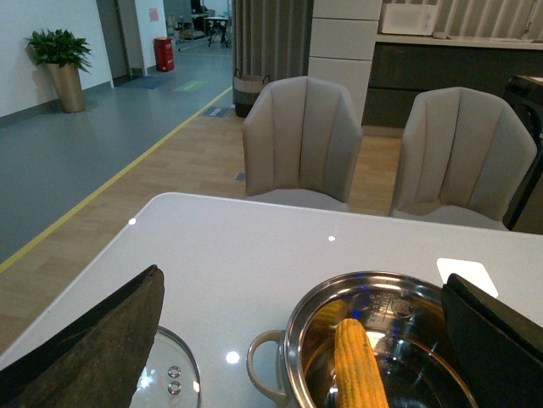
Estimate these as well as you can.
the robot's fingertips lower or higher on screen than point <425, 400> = higher
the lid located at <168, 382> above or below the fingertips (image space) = below
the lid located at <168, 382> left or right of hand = left
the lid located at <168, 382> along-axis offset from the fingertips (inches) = 7.3
